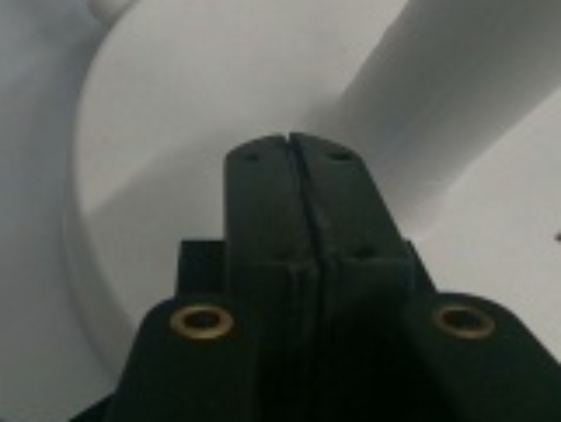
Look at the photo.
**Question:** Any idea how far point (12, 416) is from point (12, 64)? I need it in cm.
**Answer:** 7.1 cm

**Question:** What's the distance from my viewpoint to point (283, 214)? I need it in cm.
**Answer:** 8.4 cm

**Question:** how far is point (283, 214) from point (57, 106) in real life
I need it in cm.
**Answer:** 8.5 cm

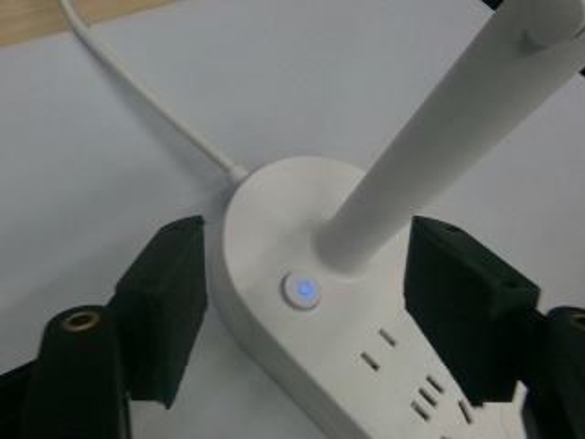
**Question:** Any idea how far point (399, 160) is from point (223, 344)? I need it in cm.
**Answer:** 10.2 cm

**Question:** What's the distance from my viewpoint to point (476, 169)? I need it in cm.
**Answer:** 28.3 cm

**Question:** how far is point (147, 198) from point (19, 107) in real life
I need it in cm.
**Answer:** 8.0 cm

